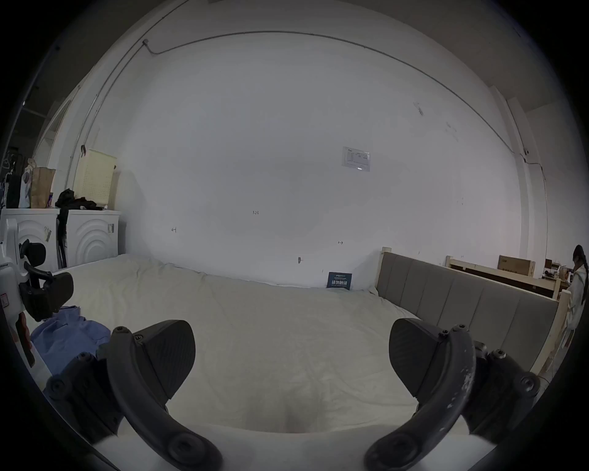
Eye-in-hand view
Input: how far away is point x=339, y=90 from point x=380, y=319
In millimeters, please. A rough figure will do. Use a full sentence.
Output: distance from point x=380, y=319 to point x=339, y=90 is roughly 1707 mm
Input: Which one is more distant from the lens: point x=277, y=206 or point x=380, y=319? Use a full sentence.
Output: Of point x=277, y=206 and point x=380, y=319, the camera is farther from point x=277, y=206.
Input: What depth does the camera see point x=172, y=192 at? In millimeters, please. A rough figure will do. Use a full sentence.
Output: Point x=172, y=192 sits 1114 mm from the camera.
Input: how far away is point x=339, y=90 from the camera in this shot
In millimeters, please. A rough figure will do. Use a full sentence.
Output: Along the camera's viewing axis, point x=339, y=90 is 1132 mm out.
